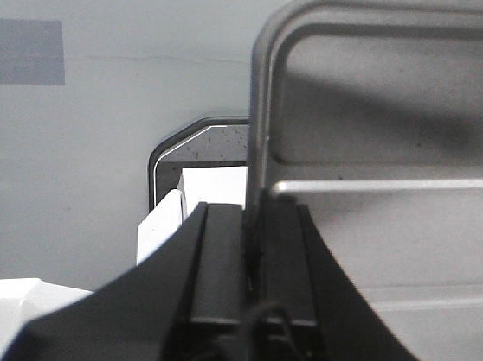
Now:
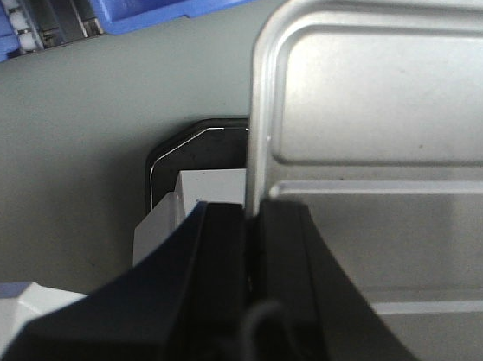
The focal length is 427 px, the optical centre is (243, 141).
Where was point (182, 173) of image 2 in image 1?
[184, 171]
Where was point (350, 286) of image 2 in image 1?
on the gripper
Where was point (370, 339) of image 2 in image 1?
on the gripper
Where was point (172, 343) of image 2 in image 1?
on the gripper
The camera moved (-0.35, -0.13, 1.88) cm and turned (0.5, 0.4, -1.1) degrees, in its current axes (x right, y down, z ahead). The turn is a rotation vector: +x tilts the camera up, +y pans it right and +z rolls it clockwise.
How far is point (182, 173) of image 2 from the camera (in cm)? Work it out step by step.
Same point in image 1: (184, 171)
Lens distortion: small
Corrected for the turn = (184, 171) rotated by (-0.5, -0.4, 1.1) degrees = (180, 174)
Disparity in x = 180 - 182 = -2 px, too small to triangulate
Depth ≈ 98.8 cm
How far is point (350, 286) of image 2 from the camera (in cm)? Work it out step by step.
Same point in image 1: it moves with the camera, so can't triangulate
Depth ≈ 8.5 cm
